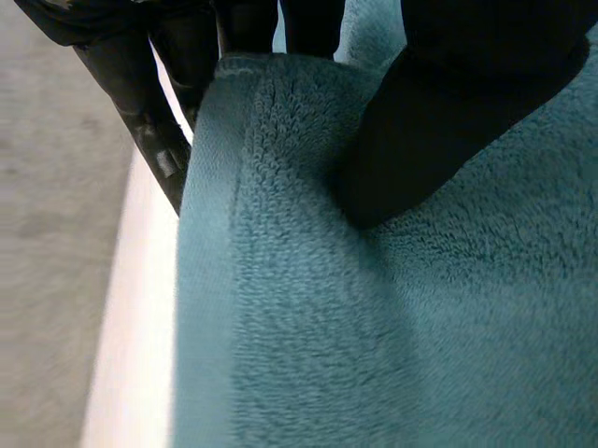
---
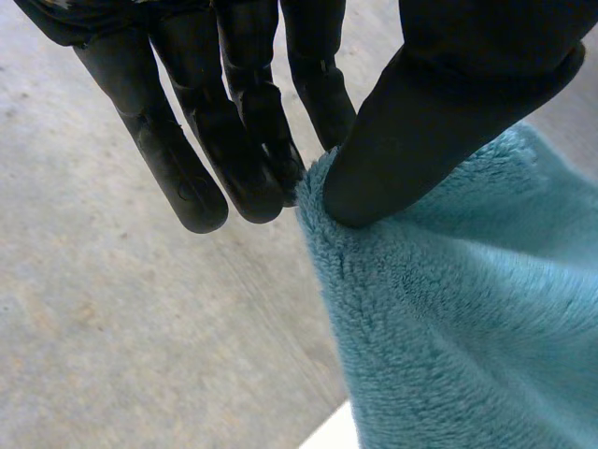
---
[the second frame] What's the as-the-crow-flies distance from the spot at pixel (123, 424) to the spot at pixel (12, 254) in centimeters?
Approximately 32.9 centimetres.
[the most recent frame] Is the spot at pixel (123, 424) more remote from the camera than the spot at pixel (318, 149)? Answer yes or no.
No.
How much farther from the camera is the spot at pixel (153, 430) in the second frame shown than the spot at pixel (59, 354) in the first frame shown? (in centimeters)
10.3 centimetres.
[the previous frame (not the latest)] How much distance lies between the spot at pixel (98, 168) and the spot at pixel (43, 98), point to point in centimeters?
Approximately 12.7 centimetres.
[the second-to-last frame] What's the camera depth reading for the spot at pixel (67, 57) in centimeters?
Approximately 59.0 centimetres.
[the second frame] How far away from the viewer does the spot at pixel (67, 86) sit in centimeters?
Approximately 66.9 centimetres.
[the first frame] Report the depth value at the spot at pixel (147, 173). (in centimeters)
Approximately 55.8 centimetres.
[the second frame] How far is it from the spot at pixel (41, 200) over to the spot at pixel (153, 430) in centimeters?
Approximately 42.8 centimetres.
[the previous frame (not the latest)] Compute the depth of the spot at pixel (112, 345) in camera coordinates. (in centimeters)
Approximately 48.4 centimetres.
